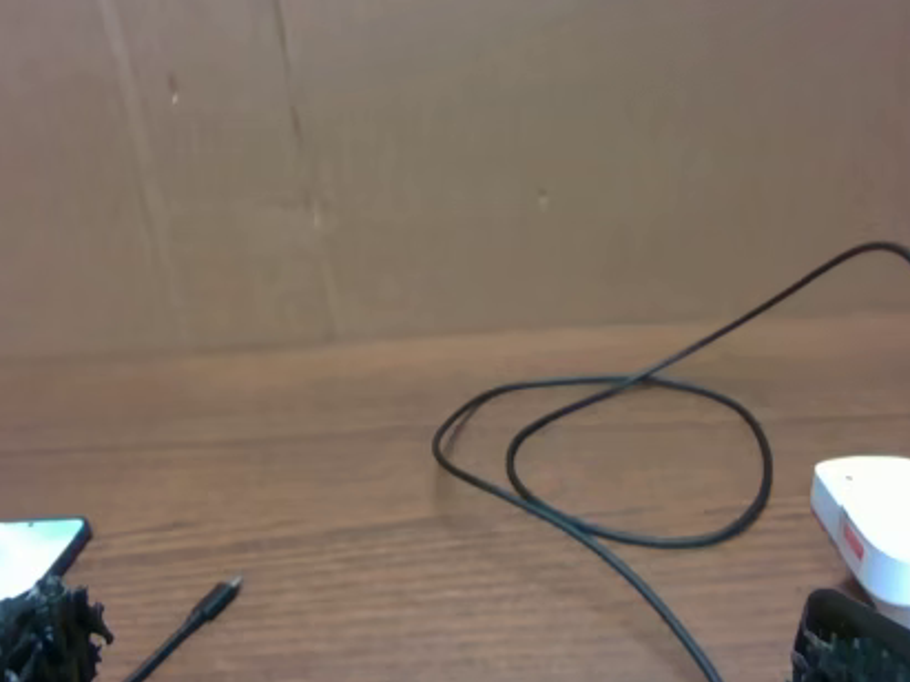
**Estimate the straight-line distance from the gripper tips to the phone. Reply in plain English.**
16.0 inches in a straight line.

